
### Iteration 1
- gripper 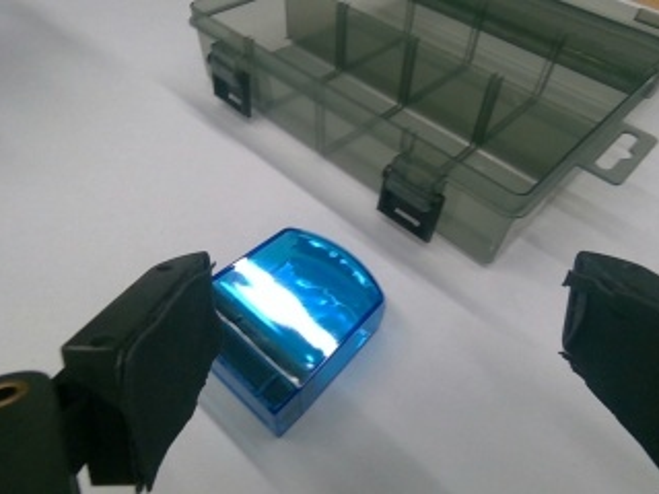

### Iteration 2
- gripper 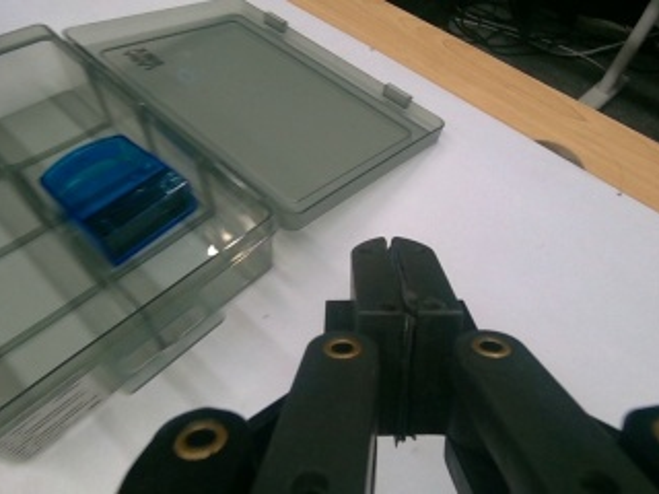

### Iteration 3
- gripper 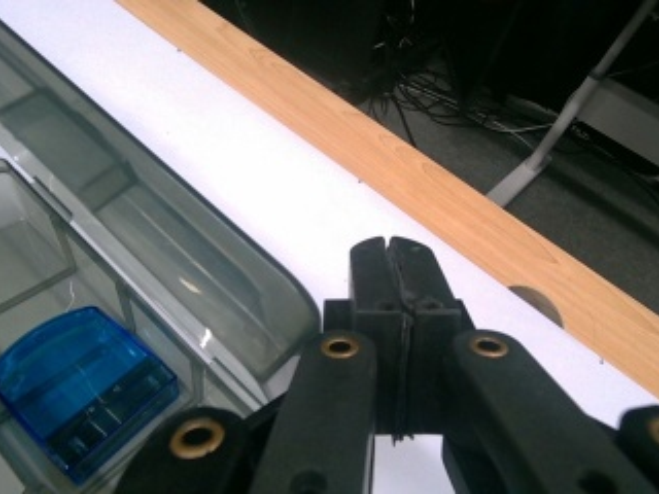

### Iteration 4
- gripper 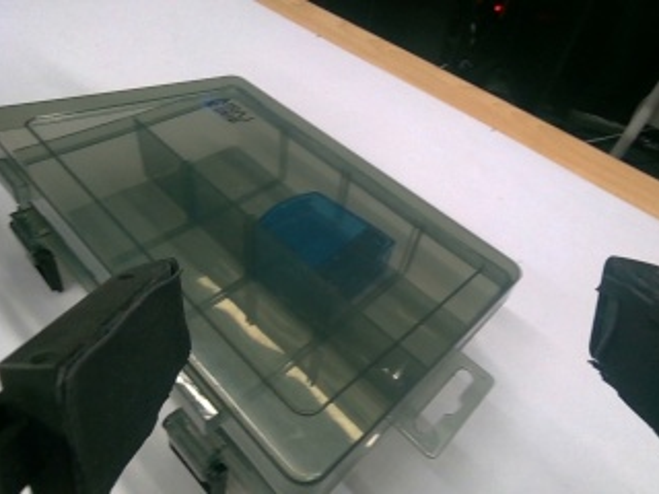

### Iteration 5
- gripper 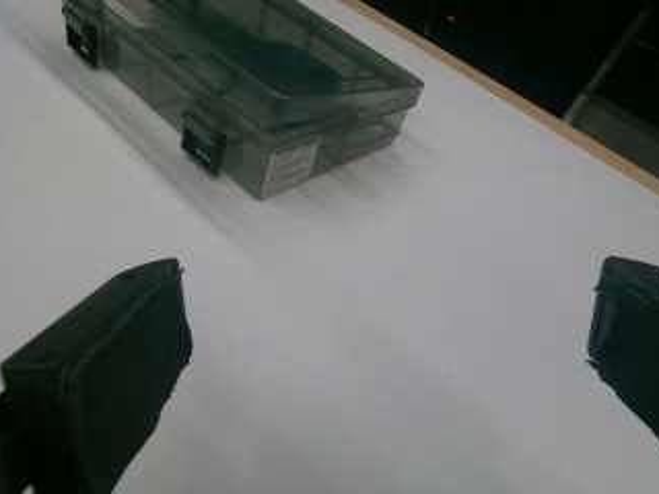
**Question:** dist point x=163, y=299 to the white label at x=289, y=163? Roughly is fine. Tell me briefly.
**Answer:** The distance is about 0.16 metres.

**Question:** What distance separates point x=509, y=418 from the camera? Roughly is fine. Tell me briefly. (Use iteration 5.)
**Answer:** Estimated at 0.18 metres.

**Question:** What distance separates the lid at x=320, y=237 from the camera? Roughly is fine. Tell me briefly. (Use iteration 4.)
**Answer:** That's 0.23 metres.

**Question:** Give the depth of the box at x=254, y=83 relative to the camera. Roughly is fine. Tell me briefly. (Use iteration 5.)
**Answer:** Looks like 0.20 metres.

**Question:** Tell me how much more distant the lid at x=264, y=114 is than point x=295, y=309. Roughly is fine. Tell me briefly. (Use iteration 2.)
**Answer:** Roughly 0.08 metres.

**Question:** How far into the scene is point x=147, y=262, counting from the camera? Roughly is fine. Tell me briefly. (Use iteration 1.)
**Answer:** About 0.18 metres from the camera.

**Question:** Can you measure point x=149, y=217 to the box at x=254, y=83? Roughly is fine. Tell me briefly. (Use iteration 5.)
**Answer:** The distance is about 0.08 metres.

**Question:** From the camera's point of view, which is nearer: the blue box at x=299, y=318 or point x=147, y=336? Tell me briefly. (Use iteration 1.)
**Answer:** point x=147, y=336

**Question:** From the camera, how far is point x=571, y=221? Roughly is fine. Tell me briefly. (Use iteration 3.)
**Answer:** It's about 1.46 metres away.

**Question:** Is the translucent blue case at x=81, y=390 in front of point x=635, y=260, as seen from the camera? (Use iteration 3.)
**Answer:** Yes.

